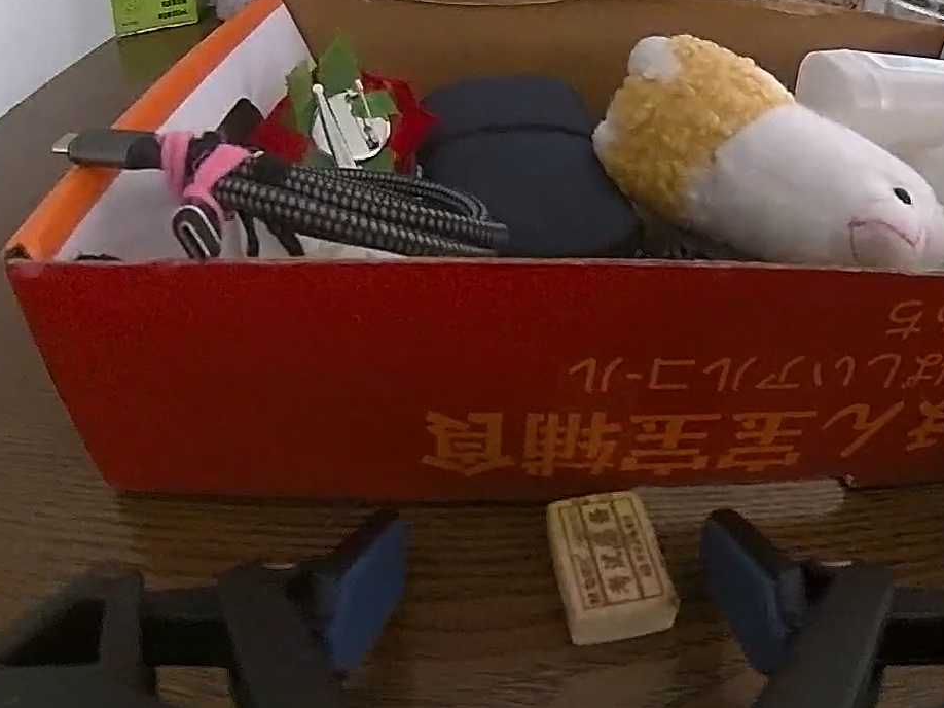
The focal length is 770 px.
**If a cursor moved straight across the picture from left to right, would it pass the plush toy before the small tan block at (611, 579)?**
No.

**With zero at the image's left edge, would a horizontal ruler reading at the plush toy exceed one at the small tan block at (611, 579)?**
Yes.

